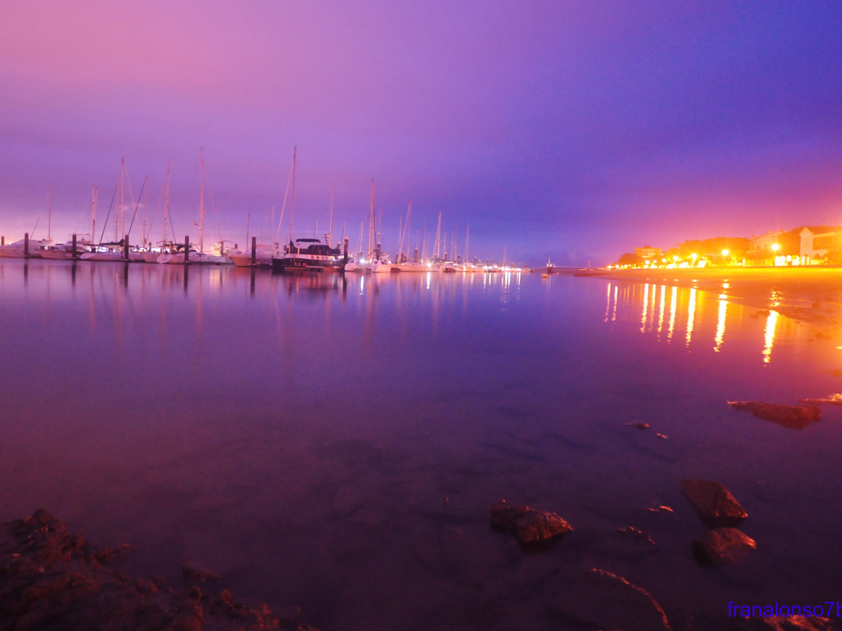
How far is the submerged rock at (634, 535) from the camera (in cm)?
389.3
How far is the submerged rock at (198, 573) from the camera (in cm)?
316.6
